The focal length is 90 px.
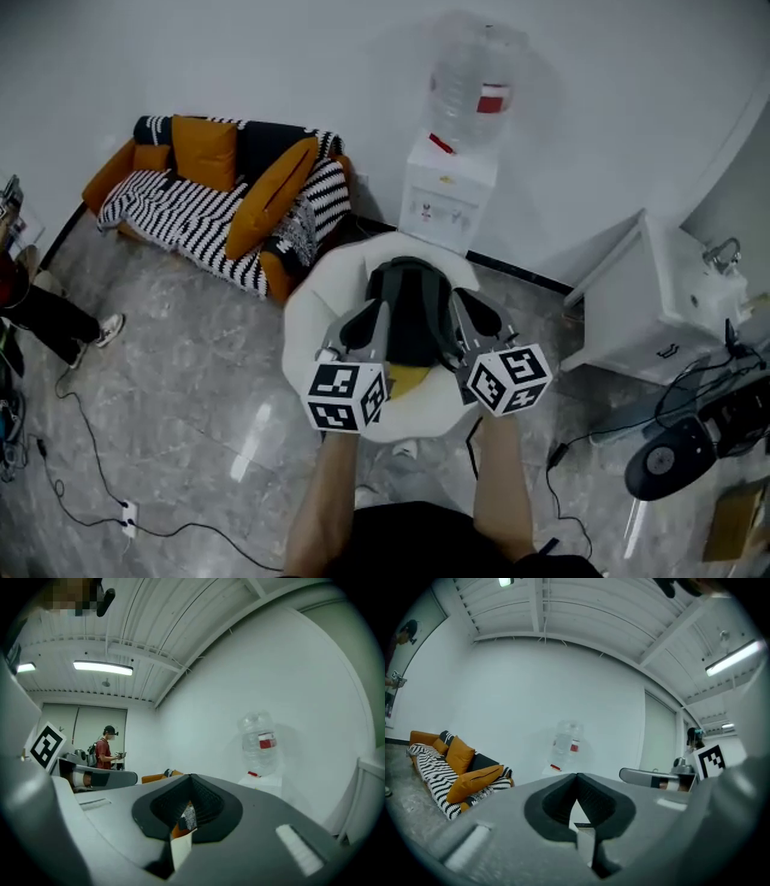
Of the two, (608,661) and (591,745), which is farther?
(608,661)

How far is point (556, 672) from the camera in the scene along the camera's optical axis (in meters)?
1.146

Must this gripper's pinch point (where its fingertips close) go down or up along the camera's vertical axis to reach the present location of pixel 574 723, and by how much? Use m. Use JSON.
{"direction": "up", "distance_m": 0.113}

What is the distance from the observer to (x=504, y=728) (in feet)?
3.043

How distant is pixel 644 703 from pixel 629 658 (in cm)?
84.2

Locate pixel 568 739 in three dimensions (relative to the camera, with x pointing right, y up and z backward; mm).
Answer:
(-78, -77, -761)

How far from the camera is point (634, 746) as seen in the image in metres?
1.192

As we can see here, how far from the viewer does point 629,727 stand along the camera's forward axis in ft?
3.992

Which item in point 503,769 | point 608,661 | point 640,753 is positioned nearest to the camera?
point 503,769

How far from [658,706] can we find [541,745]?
100.03 inches

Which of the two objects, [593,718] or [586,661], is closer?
[593,718]

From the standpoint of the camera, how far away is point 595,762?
1.057 meters

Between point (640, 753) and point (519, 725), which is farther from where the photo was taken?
point (640, 753)

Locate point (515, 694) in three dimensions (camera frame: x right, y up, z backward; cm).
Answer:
(-80.9, 46.3, -100.6)

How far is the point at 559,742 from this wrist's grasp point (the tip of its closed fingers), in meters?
0.676

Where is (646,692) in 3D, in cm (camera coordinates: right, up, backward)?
(150.3, 84.7, -163.3)

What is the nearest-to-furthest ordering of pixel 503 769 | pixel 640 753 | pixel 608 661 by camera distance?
pixel 503 769
pixel 640 753
pixel 608 661

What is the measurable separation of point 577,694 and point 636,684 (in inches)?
46.72

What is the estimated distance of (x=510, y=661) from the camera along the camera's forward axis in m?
1.052

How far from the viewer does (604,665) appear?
4.317 feet

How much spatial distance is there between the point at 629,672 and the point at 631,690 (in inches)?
16.54

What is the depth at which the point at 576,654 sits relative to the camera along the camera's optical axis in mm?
1259

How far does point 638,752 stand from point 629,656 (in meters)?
1.649

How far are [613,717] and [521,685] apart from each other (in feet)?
4.365

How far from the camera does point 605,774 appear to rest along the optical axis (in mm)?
1057

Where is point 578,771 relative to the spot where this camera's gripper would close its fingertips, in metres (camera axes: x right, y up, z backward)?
(0.004, -0.433, -0.895)

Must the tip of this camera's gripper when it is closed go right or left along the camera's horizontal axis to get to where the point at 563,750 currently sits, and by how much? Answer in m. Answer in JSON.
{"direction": "left", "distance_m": 0.125}
